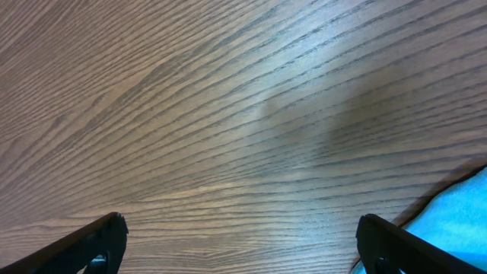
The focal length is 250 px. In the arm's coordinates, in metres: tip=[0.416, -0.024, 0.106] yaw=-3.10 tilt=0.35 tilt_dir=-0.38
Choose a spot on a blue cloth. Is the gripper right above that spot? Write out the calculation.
Blue cloth: at (449, 224)
Spot straight below the gripper: (287, 141)
Gap right in the picture ≈ 0.115 m
Gap up in the picture ≈ -0.046 m
Picture right, in the arm's axes = (cos(yaw), sin(yaw)) = (cos(-3.10), sin(-3.10)) = (-0.999, -0.042)
Picture up, in the arm's axes = (-sin(yaw), cos(yaw)) = (0.042, -0.999)
Move = gap right * picture right + gap up * picture up = 0.115 * (-0.999, -0.042) + (-0.046) * (0.042, -0.999) = (-0.117, 0.041) m
Target = tip + move = (0.416, -0.024) + (-0.117, 0.041) = (0.299, 0.017) m
Distance to move = sqrt((-0.117)^2 + 0.041^2) = 0.124 m
Lined up (within 0.02 m)? 0.124 >= 0.02, so no
